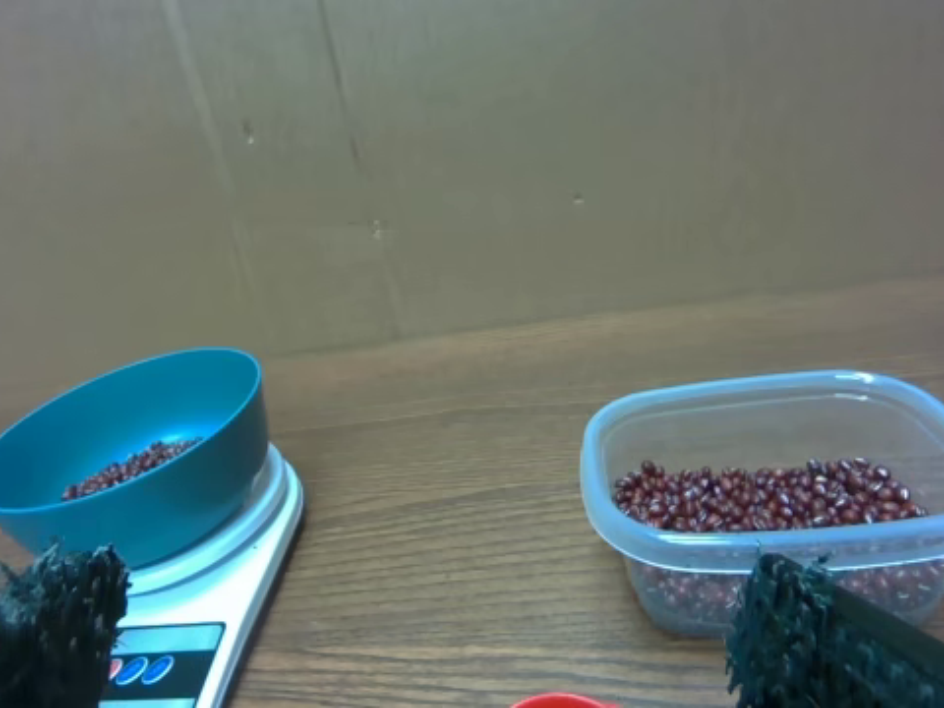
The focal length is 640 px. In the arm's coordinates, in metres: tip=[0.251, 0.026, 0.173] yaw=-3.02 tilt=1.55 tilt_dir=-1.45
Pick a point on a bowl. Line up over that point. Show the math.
Bowl: at (187, 394)
Spot straight below the gripper: below the image
Offset right in the image ≈ -0.203 m
Offset up in the image ≈ 0.320 m
Image right, in the arm's axes = (cos(yaw), sin(yaw)) = (cos(-3.02), sin(-3.02)) = (-0.993, -0.121)
Image up, in the arm's axes = (-sin(yaw), cos(yaw)) = (0.121, -0.993)
Move = offset right × image right + offset up × image up = -0.203 × (-0.993, -0.121) + 0.320 × (0.121, -0.993) = (0.240, -0.293) m
Goal = tip + move = (0.251, 0.026) + (0.240, -0.293) = (0.491, -0.267) m
Distance to move = √(0.240² + (-0.293)²) = 0.379 m
Already lined up (within 0.02 m)? 0.379 ≥ 0.02, so no
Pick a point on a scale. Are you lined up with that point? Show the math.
Scale: at (199, 592)
Spot straight below the gripper: below the image
Offset right in the image ≈ -0.164 m
Offset up in the image ≈ 0.181 m
Image right, in the arm's axes = (cos(yaw), sin(yaw)) = (cos(-3.02), sin(-3.02)) = (-0.993, -0.121)
Image up, in the arm's axes = (-sin(yaw), cos(yaw)) = (0.121, -0.993)
Move = offset right × image right + offset up × image up = -0.164 × (-0.993, -0.121) + 0.181 × (0.121, -0.993) = (0.185, -0.160) m
Goal = tip + move = (0.251, 0.026) + (0.185, -0.160) = (0.436, -0.134) m
Distance to move = √(0.185² + (-0.160)²) = 0.245 m
Lined up (within 0.02 m)? 0.245 ≥ 0.02, so no
